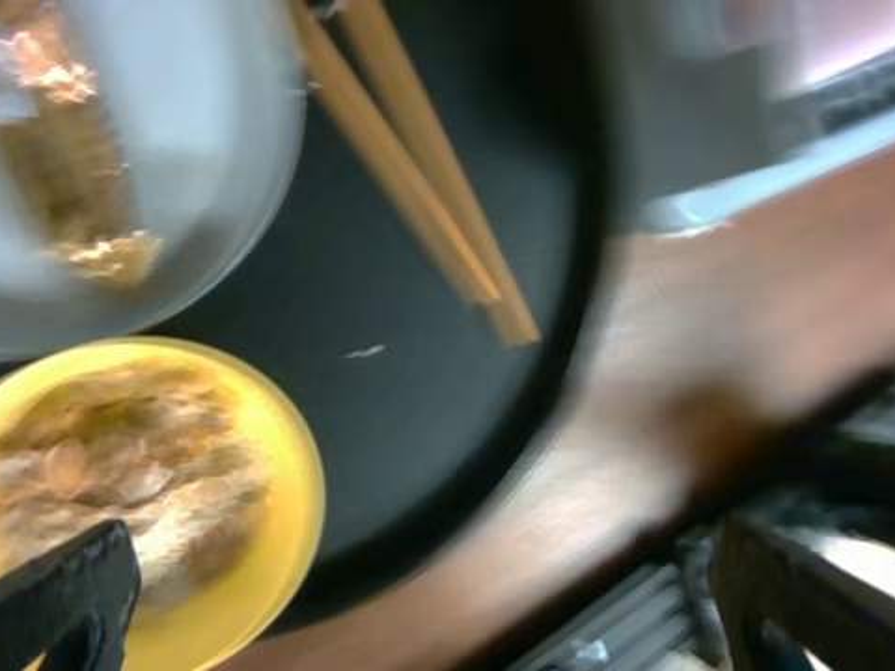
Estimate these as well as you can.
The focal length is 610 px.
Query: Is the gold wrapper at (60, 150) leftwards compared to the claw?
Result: yes
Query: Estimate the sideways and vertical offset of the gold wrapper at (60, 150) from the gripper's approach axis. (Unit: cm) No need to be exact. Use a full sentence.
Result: To line the gripper up with the gold wrapper at (60, 150) in its own frame, it should move 13 centimetres left and 4 centimetres up.
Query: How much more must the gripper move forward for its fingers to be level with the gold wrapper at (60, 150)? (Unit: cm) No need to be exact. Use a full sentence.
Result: Measured along the approach axis, the fingertips are short of the gold wrapper at (60, 150) by 14 centimetres.
